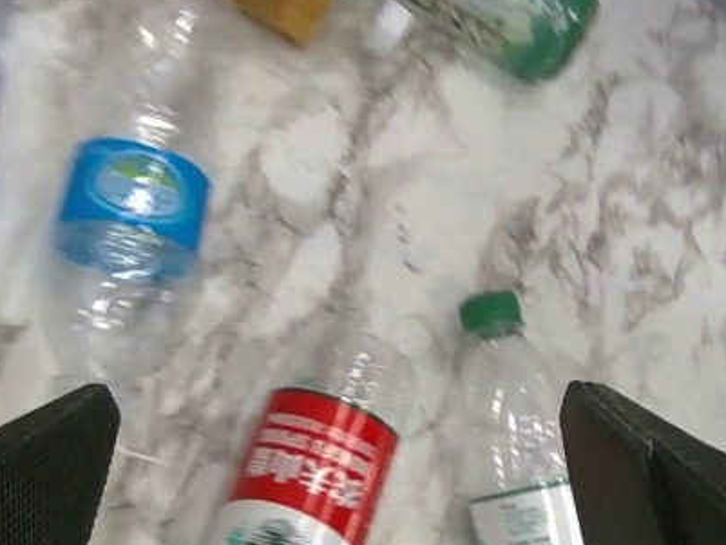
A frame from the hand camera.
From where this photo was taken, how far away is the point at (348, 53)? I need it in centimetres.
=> 48.0 centimetres
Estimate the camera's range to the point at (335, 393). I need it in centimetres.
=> 33.1 centimetres
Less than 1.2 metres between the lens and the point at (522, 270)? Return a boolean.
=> true
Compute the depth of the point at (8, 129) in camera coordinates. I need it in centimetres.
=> 38.0 centimetres
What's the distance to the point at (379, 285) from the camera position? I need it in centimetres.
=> 42.9 centimetres
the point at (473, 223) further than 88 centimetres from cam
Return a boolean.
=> false
